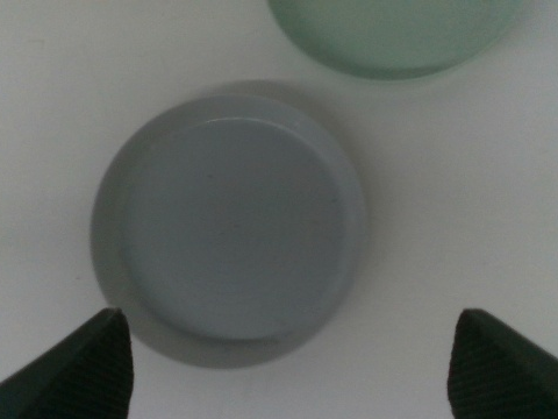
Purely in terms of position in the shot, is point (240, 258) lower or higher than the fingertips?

Higher

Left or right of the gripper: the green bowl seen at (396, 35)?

Right

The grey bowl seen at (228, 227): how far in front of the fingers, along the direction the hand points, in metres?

Approximately 0.232 m

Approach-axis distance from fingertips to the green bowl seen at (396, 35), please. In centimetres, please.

Approximately 29.5 cm

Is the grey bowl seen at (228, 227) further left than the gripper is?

Yep

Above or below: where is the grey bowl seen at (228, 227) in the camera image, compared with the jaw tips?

Above

